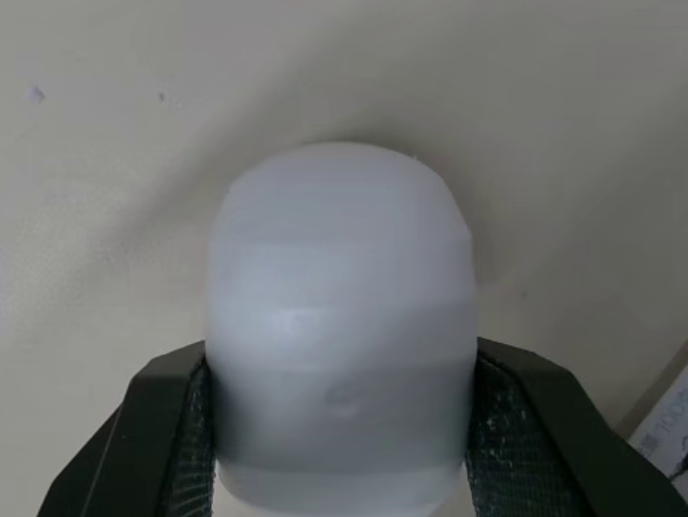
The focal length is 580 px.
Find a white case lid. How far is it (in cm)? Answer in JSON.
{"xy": [341, 343], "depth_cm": 7.8}
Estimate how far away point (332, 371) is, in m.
0.08
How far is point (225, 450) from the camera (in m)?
0.09
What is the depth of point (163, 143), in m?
0.10
